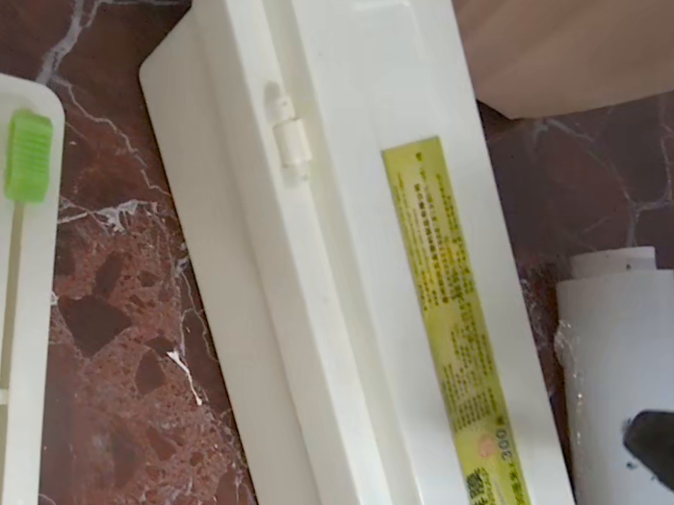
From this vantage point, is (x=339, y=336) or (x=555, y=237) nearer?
(x=339, y=336)

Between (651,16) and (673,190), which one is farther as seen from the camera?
(673,190)

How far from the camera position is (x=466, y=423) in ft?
0.836

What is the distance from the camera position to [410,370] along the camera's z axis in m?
0.240

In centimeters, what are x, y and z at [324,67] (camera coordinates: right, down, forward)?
(-0.7, -5.7, 23.4)

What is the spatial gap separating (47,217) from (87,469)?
0.388 ft

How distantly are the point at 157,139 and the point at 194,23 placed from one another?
0.189 feet

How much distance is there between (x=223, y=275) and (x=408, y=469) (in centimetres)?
9.9

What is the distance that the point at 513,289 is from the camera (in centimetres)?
28.0

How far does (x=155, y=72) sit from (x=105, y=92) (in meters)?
0.023

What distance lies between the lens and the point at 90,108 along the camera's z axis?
10.52 inches

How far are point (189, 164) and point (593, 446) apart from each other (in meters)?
0.287

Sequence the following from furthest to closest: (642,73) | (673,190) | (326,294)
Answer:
(673,190)
(642,73)
(326,294)

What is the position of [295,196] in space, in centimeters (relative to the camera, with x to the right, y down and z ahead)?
(-1.6, -1.7, 23.0)

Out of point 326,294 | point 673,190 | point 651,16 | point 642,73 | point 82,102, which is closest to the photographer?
point 326,294

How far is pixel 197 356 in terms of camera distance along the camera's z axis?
28.6 cm

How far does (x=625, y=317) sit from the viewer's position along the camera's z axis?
42.3 cm

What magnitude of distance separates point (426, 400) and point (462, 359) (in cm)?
2.3

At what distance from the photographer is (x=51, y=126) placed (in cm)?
16.8

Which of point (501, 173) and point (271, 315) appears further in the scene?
point (501, 173)

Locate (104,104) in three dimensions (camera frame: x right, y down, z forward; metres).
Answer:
(-0.099, -0.061, 0.272)

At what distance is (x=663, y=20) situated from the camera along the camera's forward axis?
34.4 cm

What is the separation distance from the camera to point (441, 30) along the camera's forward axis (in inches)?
10.74
